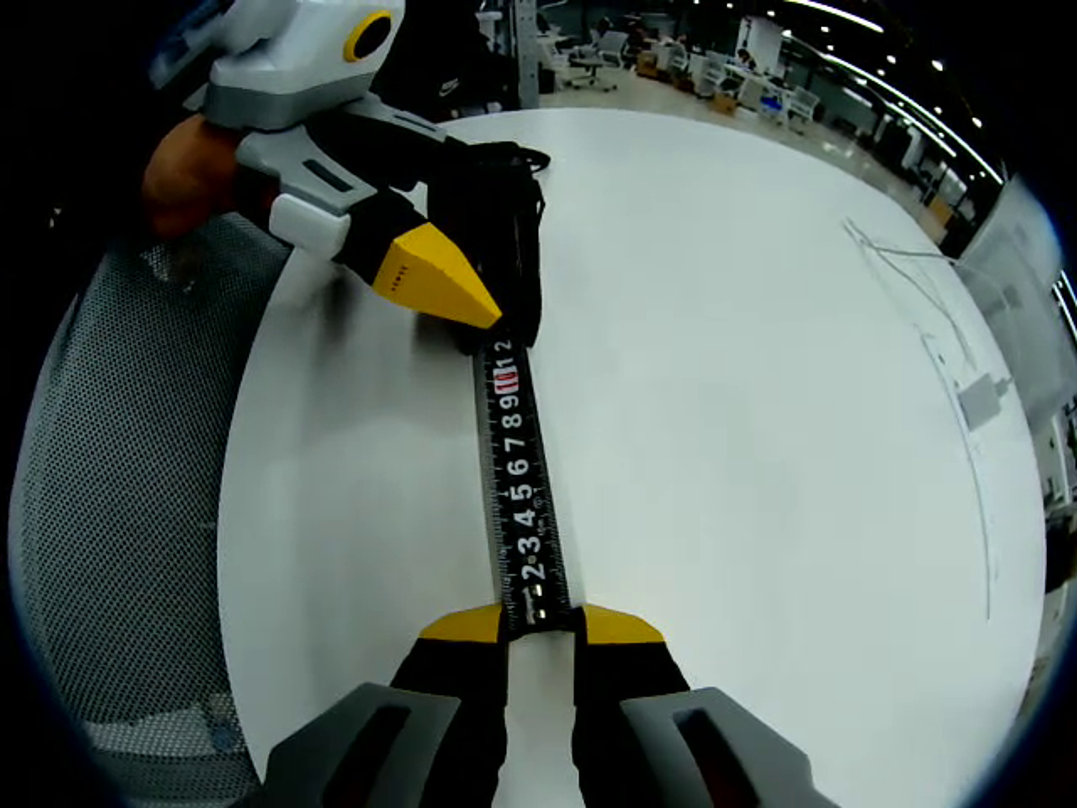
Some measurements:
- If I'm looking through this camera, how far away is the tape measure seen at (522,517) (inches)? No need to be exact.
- Close to 5 in.
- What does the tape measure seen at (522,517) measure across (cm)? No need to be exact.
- It's about 2 cm across.
